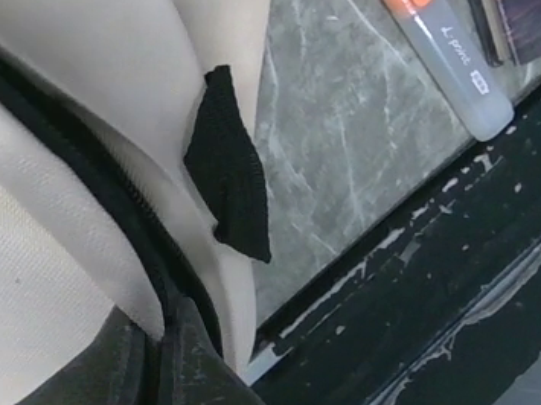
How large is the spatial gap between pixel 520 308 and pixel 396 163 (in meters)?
0.109

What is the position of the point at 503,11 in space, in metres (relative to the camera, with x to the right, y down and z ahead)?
(0.102, -0.085, 0.309)

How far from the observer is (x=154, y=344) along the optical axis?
0.107 m

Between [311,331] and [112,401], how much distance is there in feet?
0.783

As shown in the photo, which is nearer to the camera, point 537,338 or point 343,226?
point 343,226

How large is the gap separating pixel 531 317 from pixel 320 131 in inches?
6.29

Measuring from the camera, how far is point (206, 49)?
0.855 ft

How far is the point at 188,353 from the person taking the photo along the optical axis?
0.102 metres

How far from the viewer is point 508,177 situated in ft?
1.141

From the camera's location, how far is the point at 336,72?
302mm

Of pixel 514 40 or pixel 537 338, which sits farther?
pixel 537 338

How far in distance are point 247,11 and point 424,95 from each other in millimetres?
100

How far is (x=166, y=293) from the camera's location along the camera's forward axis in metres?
0.134

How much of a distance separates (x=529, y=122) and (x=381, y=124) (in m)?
0.085

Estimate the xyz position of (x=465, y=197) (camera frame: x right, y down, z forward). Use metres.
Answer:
(0.095, -0.002, 0.339)

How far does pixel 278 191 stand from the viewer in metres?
0.298

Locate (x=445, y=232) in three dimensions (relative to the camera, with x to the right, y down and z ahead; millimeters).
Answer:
(85, 15, 337)

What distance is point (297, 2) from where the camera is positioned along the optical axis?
0.290 meters

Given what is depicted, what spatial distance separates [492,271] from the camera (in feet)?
1.152

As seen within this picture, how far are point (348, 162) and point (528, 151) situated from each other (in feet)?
0.336
